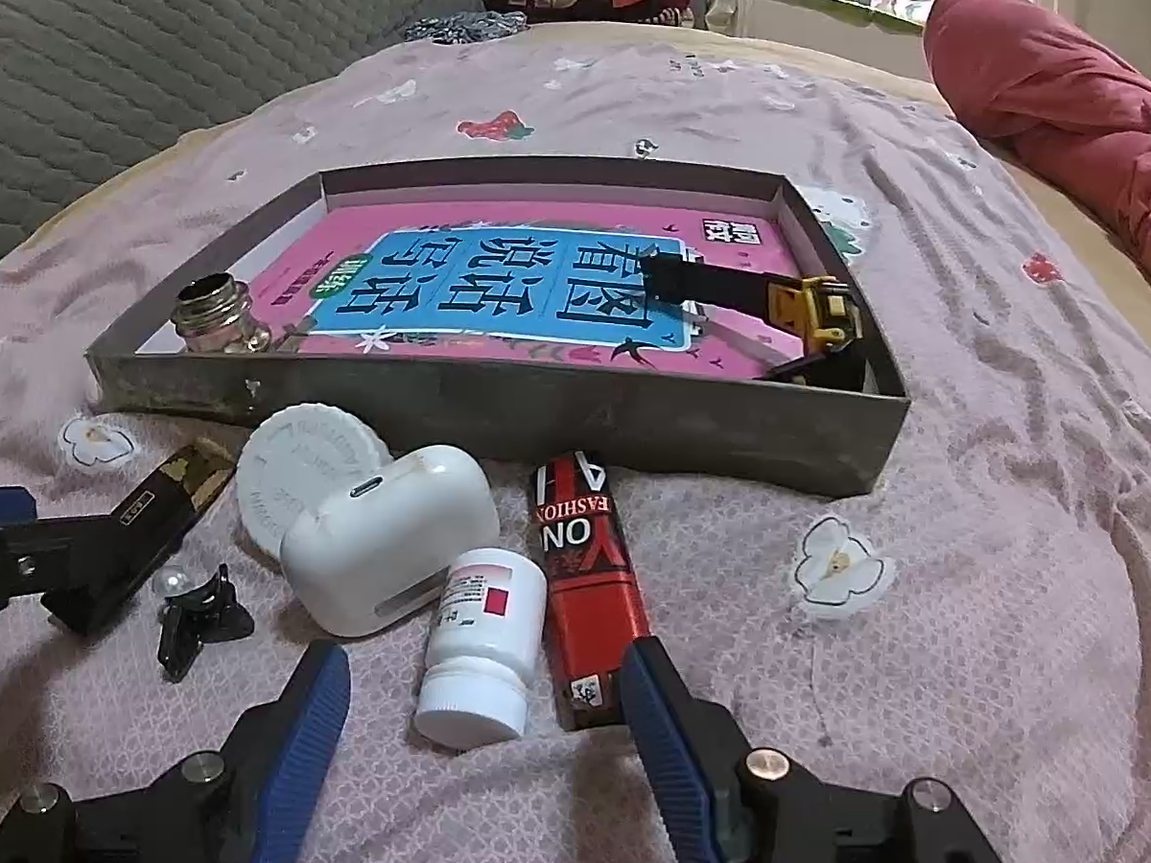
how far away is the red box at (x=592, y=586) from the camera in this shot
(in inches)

Approx. 5.8 in

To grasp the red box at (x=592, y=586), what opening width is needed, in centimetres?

Approx. 2.3 cm

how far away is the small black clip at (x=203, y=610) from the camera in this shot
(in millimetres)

Approx. 151 mm

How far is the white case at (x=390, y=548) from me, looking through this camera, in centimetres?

Approx. 14.4 cm

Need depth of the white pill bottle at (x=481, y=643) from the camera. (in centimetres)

Approx. 13.1 cm

